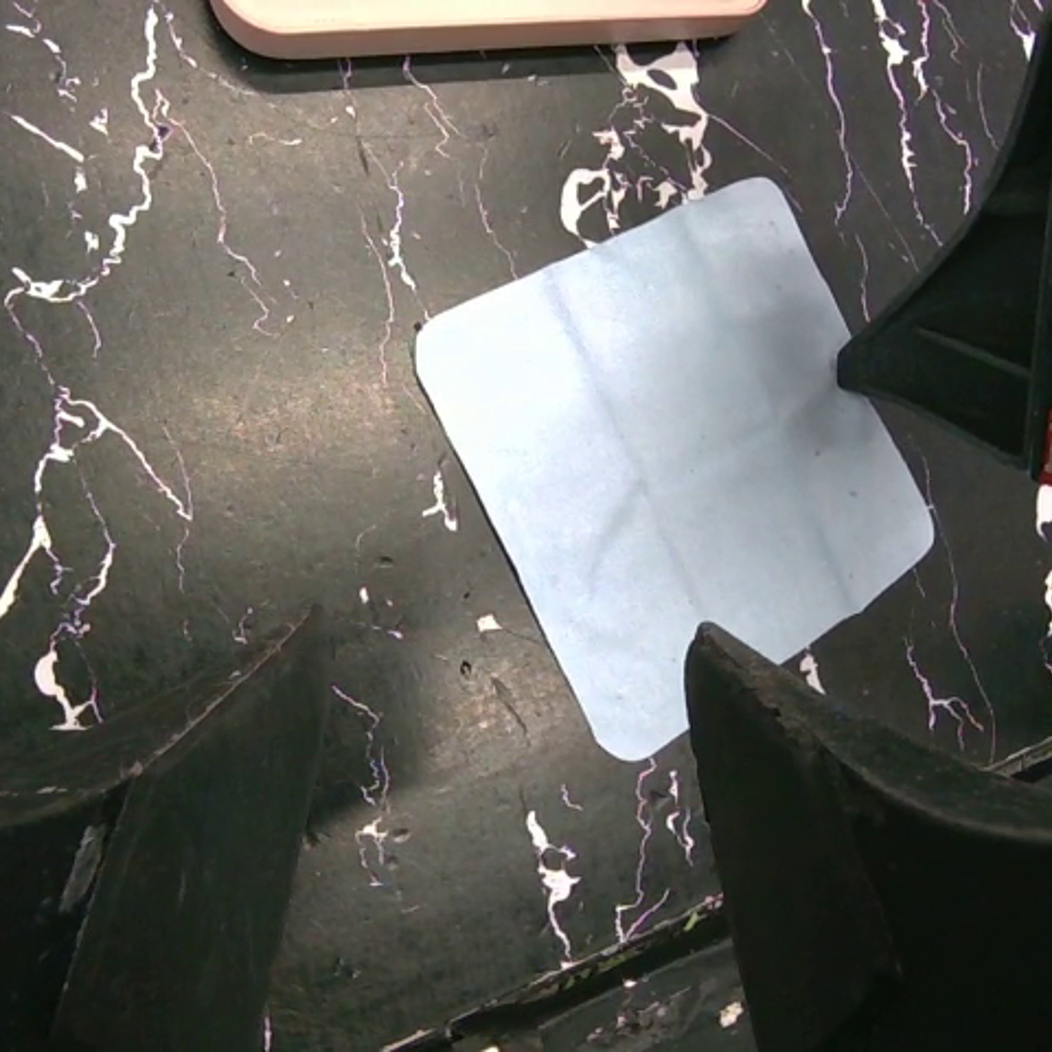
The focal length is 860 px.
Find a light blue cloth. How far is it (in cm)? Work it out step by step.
Location: (673, 465)
Edges: (584, 252), (783, 657)
Apparent size = √((783 − 584)² + (657 − 252)²) = 451 px
True size ≈ 13.4 cm
Distance = focal length × true size ÷ apparent size = 860 × 13.4 ÷ 451 = 25.6 cm
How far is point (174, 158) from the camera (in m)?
0.209
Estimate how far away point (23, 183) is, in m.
0.198
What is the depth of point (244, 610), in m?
0.210
